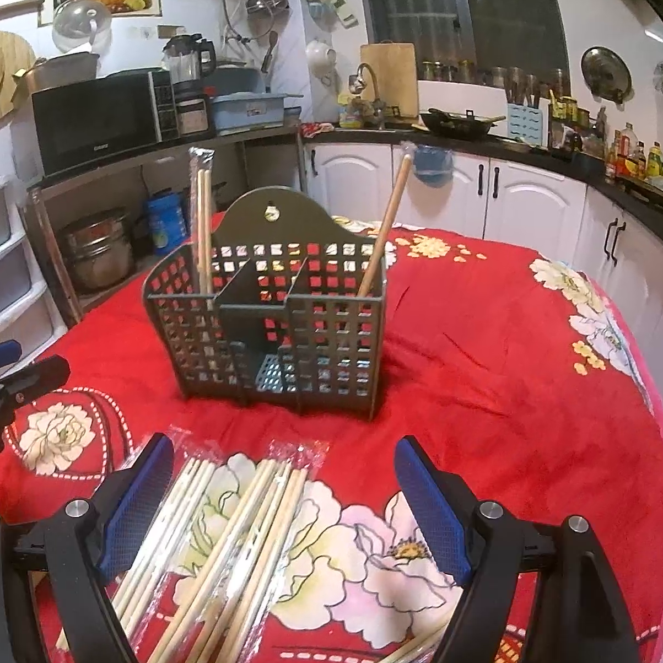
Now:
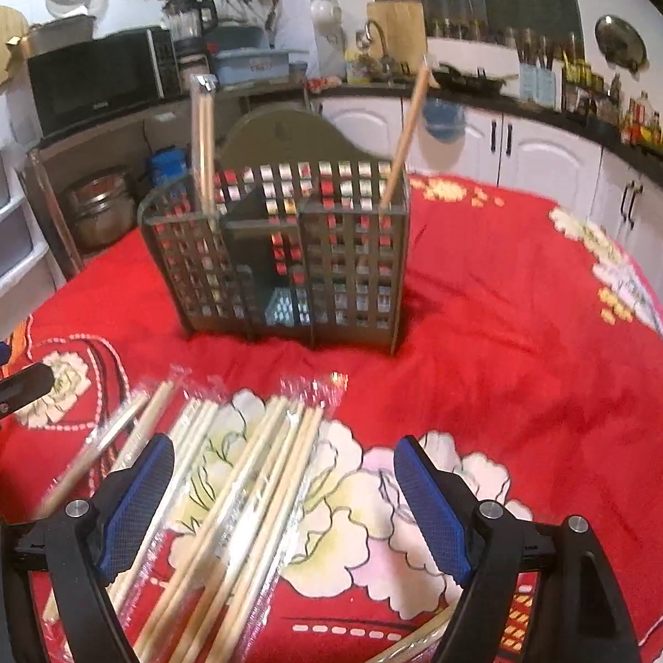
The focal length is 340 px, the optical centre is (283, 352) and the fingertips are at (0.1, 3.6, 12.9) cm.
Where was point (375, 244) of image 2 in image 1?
[355, 326]
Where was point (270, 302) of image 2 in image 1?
[260, 368]
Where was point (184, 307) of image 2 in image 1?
[183, 373]
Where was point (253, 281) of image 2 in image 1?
[245, 352]
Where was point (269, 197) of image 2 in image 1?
[261, 271]
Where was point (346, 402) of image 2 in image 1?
[328, 465]
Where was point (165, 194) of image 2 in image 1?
[165, 267]
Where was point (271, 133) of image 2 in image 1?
[264, 211]
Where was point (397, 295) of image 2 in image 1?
[374, 369]
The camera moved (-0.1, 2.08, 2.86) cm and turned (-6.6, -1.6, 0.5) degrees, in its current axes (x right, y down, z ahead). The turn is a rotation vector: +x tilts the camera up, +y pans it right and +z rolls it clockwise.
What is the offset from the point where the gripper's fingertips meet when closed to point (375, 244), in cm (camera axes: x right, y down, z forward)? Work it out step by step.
In image 1: (355, 326)
Lens distortion: too large to triangulate
Estimated depth ≈ 18.4 cm
Right of the camera ≈ 5.3 cm
Down from the camera ≈ -6.2 cm
From the fingertips = (right, down, depth) - fingertips = (5.3, -6.2, 18.4) - (0.1, 3.6, 12.9) = (5.2, -9.8, 5.5) cm
If I closed now, would that point be between the fingertips? no
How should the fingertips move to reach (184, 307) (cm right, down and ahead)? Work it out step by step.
In image 1: (183, 373)
Lens distortion: small
With the camera's turn undone = (183, 373) rotated by (6.6, 1.6, -0.5) degrees = (193, 335)
Disparity in y = 335 - 307 = 28 px
Pixels from centre = 335 - 352 = -17 px
Depth = (focal length · move down - pixels from centre · move ahead) / disparity = (340 · 2.08 - (-17) · 2.86) / 28 = (707.2 - (-48.62)) / 28 = 755.82 / 28 = 27.0 cm
Right of the camera ≈ -8.1 cm
Down from the camera ≈ -3.7 cm
From the fingertips = (right, down, depth) - fingertips = (-8.1, -3.7, 27.0) - (0.1, 3.6, 12.9) = (-8.2, -7.3, 14.1) cm
If I closed now, would that point be between the fingertips? no
